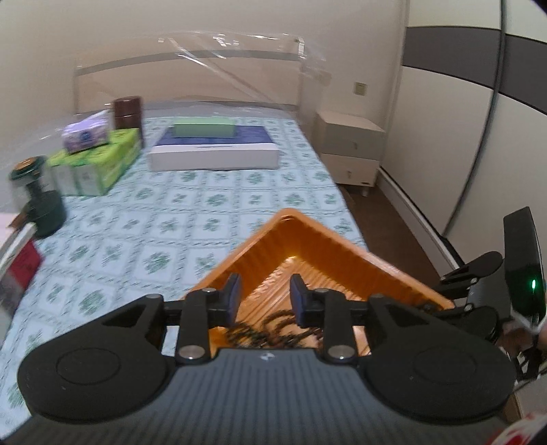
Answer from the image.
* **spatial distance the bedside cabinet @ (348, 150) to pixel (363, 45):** 78 centimeters
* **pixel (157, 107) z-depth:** 141 centimeters
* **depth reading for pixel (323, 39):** 132 centimeters
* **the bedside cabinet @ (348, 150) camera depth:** 145 centimeters
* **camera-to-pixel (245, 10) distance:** 119 centimeters
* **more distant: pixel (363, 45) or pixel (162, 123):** pixel (363, 45)
